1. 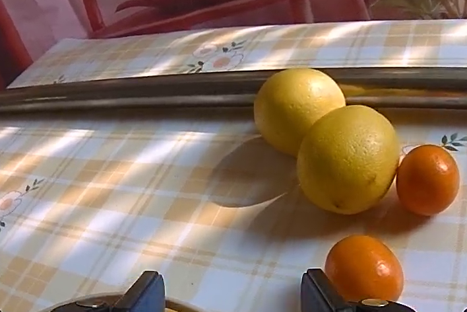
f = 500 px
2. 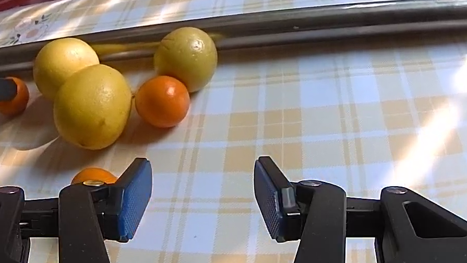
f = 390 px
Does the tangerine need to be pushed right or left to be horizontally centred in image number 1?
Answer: Left.
